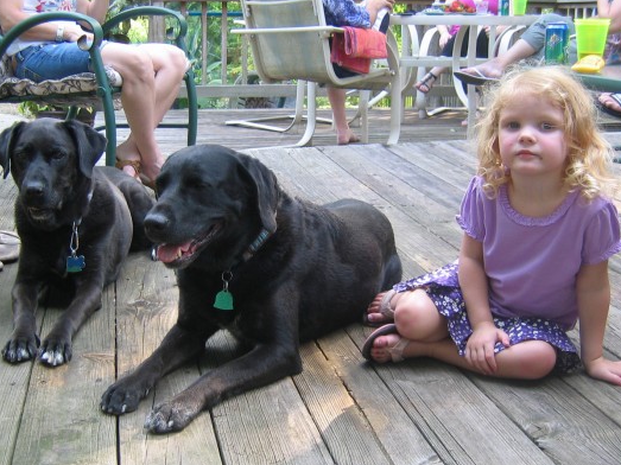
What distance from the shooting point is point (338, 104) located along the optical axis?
23.2ft

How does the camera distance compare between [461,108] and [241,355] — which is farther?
[461,108]

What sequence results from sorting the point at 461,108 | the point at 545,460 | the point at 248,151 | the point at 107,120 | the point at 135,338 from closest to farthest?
the point at 545,460 → the point at 135,338 → the point at 107,120 → the point at 248,151 → the point at 461,108

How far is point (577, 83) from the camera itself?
2565mm

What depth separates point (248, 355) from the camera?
260cm

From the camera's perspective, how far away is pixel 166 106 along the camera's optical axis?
517 cm

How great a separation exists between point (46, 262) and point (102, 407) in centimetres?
116

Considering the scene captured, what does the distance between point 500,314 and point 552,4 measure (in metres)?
8.41

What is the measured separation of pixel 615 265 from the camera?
3.81m

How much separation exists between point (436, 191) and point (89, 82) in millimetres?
2175

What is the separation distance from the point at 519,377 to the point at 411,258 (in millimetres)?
1340

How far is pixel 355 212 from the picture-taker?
336 cm

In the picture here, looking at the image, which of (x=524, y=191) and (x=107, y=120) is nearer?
(x=524, y=191)

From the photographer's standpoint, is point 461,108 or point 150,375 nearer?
point 150,375

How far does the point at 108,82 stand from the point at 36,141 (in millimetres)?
1234

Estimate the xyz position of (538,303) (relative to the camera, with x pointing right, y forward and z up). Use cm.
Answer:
(73, 268, -23)

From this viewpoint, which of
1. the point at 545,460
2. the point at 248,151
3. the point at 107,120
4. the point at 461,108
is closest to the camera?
the point at 545,460

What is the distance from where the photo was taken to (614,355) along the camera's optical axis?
2.83 metres

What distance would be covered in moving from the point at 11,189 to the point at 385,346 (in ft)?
11.0

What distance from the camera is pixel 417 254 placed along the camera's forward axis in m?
3.95

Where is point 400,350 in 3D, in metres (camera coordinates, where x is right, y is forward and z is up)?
(0.29, 2.72, -0.38)

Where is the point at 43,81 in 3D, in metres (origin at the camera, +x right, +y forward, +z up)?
(-1.45, 4.52, 0.82)

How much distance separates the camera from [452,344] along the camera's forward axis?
2720 mm
